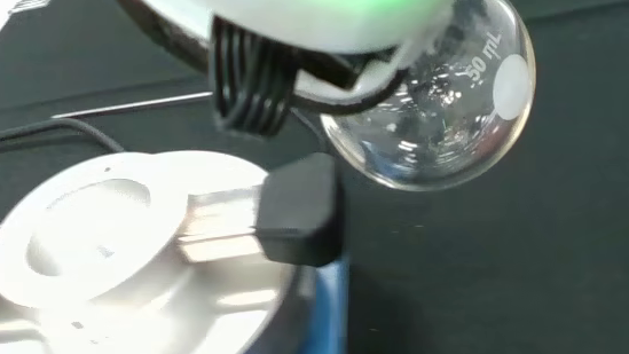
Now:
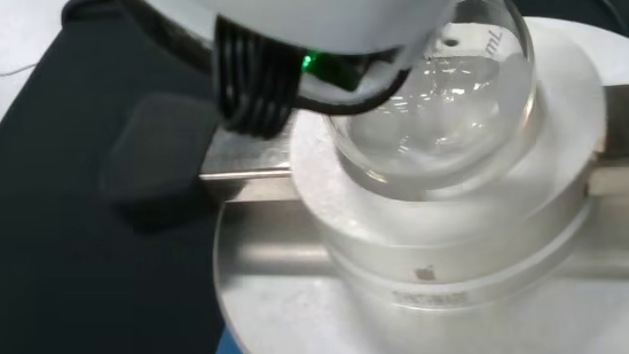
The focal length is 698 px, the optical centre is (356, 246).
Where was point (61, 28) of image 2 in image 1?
out of view
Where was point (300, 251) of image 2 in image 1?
[14, 322]
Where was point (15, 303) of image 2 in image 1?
out of view
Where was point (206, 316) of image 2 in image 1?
out of view
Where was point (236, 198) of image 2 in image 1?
out of view
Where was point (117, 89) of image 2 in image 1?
out of view
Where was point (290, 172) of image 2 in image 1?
out of view
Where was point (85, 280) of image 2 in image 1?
out of view
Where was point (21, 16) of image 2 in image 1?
out of view
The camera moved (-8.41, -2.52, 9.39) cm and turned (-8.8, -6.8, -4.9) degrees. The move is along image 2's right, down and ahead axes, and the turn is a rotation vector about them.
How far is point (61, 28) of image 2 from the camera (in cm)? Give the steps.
Match in image 1: out of view, so can't triangulate
Depth ~ 47.4 cm
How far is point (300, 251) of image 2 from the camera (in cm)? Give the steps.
Match in image 1: (14, 322)
Lens distortion: small
Without the rotation = (14, 322) rotated by (8.8, 6.8, 4.9) degrees = (112, 189)
Parallax in x = 112 - 300 = -188 px
Pixels from centre = 112 - 356 = -244 px
Depth = (focal length * move right - pixels from centre * move ahead) / parallax = (698 * (-8.41) - (-244) * 9.39) / (-188) = (-5870.18 - (-2291.16)) / (-188) = -3579.02 / (-188) = 19.0 cm
